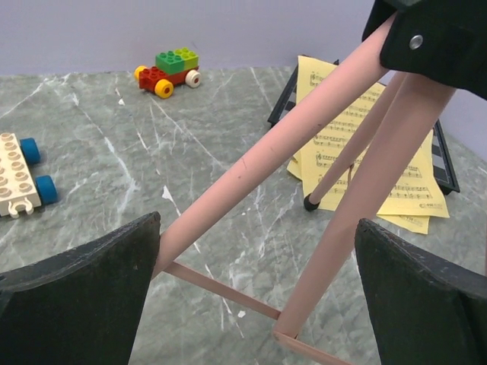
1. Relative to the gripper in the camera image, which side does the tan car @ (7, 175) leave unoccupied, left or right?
right
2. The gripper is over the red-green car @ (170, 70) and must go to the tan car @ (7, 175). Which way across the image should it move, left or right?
left
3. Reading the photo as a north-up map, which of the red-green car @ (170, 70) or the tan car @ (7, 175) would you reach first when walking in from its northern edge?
the red-green car
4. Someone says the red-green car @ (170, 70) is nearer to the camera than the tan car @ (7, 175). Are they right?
no
